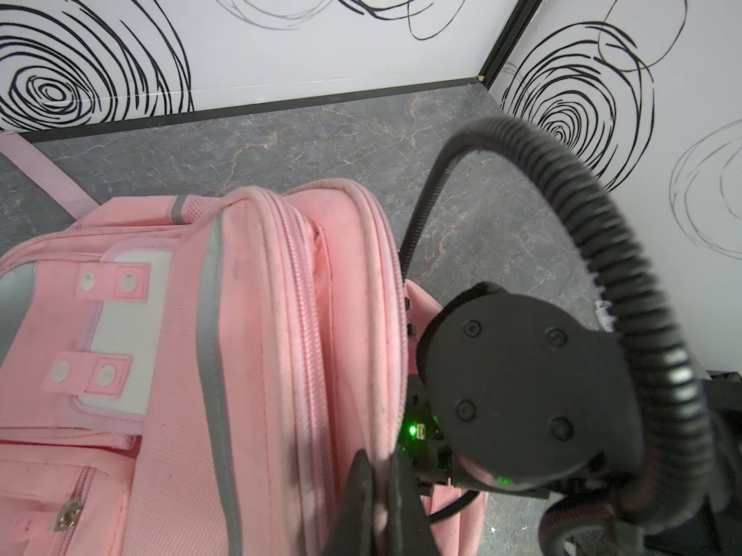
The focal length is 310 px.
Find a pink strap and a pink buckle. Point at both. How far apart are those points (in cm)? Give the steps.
Pink strap: pixel (16, 148), depth ≈ 34.8 cm
Pink buckle: pixel (84, 371), depth ≈ 18.3 cm
Offset across the image ≈ 30.0 cm
Depth offset = 34.8 − 18.3 = 16.5 cm
Straight-line distance = √(offset across the image² + depth offset²) = √(30.0² + 16.5²) = 34.2 cm
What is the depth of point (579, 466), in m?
0.085
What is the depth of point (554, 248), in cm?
54.2
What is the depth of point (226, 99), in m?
0.475
